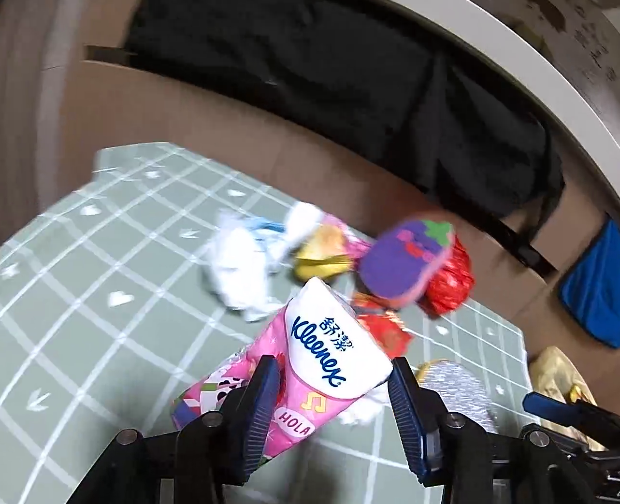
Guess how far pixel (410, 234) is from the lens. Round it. About 30 cm.
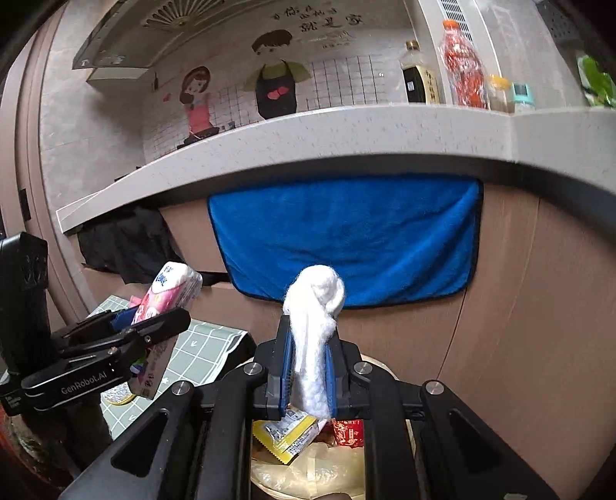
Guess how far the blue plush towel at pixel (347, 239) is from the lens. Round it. About 28 cm.
